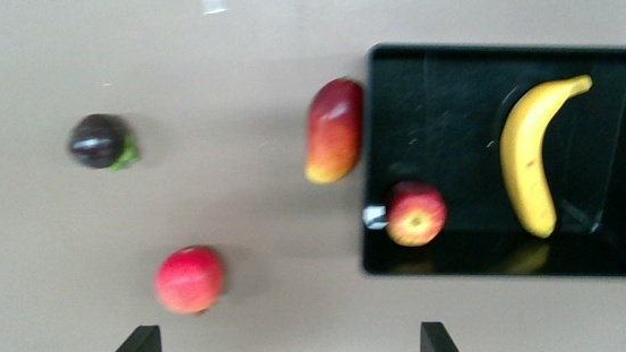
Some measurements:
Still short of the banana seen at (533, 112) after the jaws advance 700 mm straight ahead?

No

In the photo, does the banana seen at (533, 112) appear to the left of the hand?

No

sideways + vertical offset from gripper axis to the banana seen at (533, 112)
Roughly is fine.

Move the gripper 241 mm to the right and 95 mm up.

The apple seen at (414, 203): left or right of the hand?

Hmm, right.

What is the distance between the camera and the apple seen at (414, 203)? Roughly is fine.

I'd estimate 481 mm.

